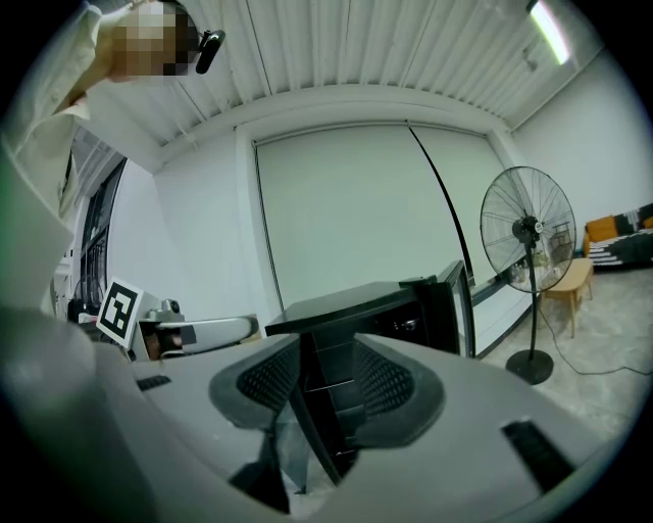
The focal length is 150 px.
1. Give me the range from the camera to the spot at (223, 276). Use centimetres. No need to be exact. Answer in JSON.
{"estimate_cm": 94}
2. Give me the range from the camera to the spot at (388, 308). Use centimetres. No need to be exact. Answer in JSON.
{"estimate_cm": 31}
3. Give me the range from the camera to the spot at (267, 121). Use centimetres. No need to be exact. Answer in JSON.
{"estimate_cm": 112}
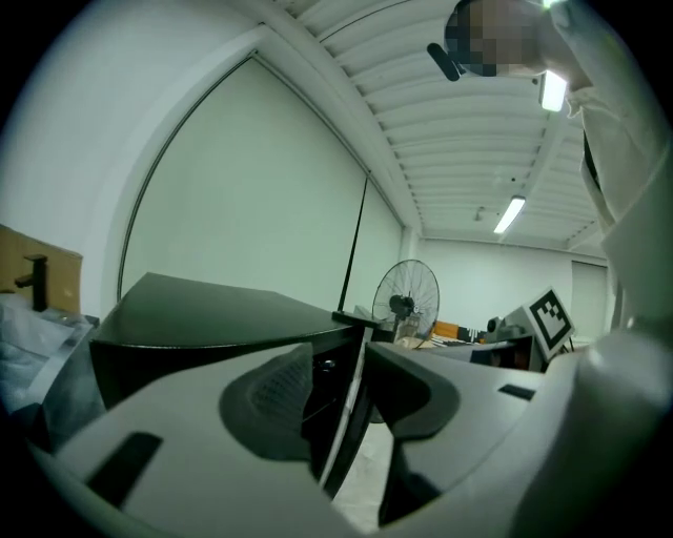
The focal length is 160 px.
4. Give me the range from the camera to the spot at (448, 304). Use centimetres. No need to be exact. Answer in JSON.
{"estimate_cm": 310}
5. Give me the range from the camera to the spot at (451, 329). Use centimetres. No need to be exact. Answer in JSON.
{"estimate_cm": 290}
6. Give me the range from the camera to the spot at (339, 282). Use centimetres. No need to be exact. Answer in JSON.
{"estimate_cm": 161}
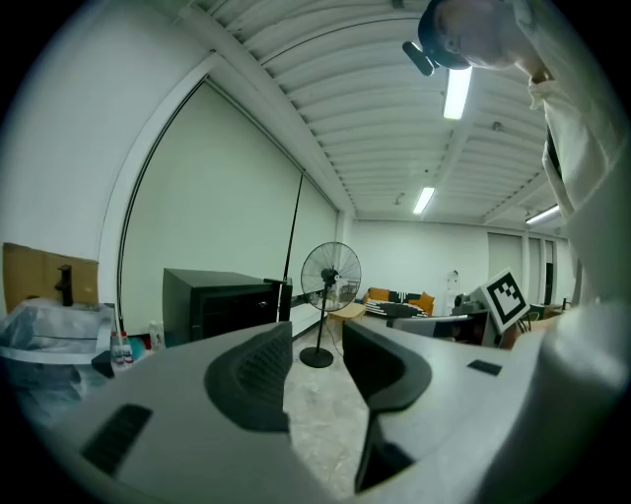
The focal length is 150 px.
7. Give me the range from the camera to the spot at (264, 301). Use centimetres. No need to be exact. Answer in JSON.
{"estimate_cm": 61}
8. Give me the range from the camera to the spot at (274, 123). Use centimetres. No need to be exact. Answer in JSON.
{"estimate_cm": 133}
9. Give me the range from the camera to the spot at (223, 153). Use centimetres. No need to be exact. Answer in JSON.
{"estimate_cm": 104}
